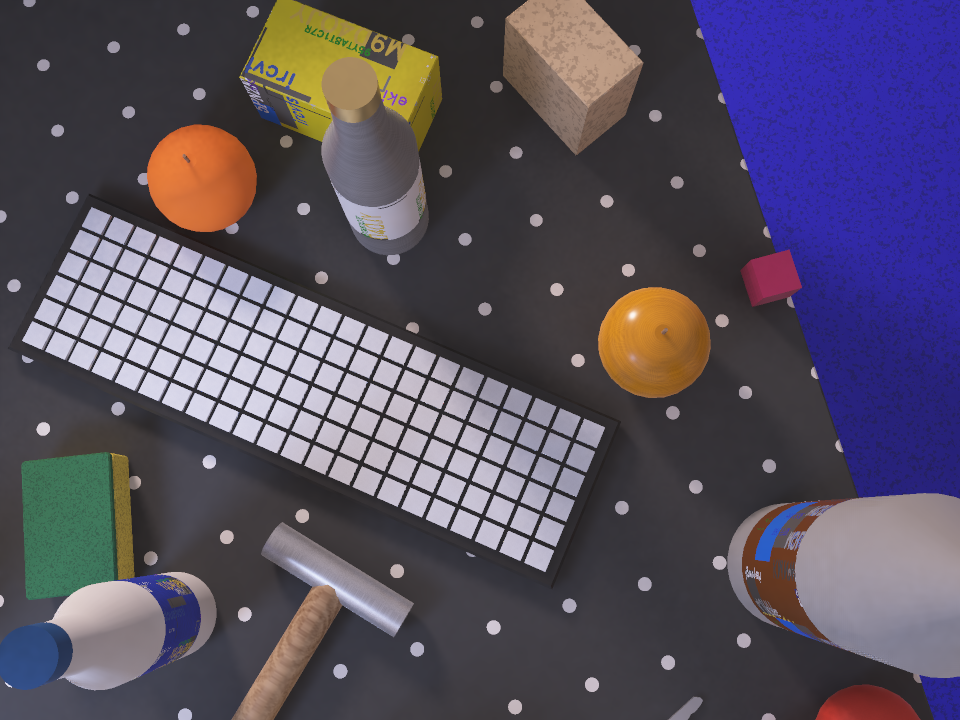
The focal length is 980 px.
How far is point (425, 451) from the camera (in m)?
0.708
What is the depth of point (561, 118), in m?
0.729
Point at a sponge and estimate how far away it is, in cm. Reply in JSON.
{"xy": [76, 523], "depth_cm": 67.5}
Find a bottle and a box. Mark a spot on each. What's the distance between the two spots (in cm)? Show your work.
Bottle: pixel (372, 161), depth ≈ 58.4 cm
Box: pixel (312, 48), depth ≈ 69.7 cm
Gap in the image plane ≈ 11.7 cm
Depth gap = 69.7 − 58.4 = 11.3 cm
Straight-line distance = √(gap in the image plane² + depth gap²) = √(11.7² + 11.3²) = 16.3 cm
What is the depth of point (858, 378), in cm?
139.2
